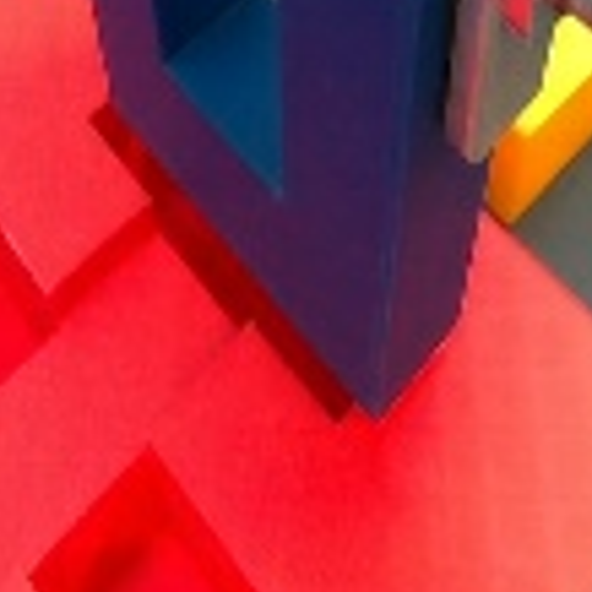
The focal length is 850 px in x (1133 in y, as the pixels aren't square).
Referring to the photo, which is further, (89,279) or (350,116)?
(89,279)

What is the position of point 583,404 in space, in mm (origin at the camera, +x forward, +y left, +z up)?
(208, -71, -20)

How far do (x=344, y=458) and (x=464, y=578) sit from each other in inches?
1.34

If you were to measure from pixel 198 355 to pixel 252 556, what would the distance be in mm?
48

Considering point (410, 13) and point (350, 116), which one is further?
point (350, 116)

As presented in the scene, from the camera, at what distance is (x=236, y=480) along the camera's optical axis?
20.3 centimetres

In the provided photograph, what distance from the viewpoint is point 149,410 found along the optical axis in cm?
22.1

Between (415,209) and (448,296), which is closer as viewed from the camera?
(415,209)

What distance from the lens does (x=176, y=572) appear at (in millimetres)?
238

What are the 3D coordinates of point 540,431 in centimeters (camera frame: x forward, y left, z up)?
(20.5, -5.9, -2.5)

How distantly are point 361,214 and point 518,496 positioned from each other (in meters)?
0.074

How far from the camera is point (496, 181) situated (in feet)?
0.948

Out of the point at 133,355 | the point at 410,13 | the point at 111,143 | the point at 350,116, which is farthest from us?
the point at 111,143

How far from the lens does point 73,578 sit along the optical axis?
22.1cm

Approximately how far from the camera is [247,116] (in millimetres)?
194

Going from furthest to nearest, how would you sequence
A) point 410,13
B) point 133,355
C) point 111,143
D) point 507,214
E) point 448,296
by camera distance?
point 507,214, point 111,143, point 133,355, point 448,296, point 410,13

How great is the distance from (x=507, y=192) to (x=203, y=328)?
0.117 metres

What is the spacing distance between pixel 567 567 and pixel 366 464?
48mm

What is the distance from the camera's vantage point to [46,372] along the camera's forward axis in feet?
0.744

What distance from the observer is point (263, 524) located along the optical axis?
198mm

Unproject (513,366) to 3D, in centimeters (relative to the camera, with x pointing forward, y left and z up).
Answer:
(21.3, -5.5, -1.3)

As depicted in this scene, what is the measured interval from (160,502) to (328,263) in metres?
0.084

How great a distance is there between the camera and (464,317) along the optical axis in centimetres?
21.9
